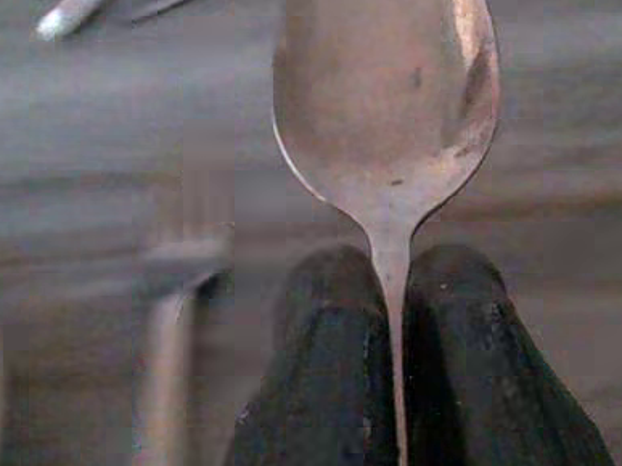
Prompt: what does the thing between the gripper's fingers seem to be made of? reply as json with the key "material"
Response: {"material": "metal"}

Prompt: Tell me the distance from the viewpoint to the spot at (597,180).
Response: 20.8 centimetres.

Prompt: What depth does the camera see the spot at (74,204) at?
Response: The depth is 20.9 centimetres.

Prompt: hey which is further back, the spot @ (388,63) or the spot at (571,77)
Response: The spot at (571,77).

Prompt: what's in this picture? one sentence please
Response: a metal spoon is held between two dark gripper fingers, with a blurry fork lying on the surface behind it.

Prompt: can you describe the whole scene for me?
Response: two black gripper fingers are pinching the handle of a metal spoon close to the camera. behind it is a greyish-brown, streaky surface, with a blurry fork on the left. part of another pale, shiny object shows at the top left corner.

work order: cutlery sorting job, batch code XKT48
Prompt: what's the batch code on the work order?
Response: the batch code is XKT48.

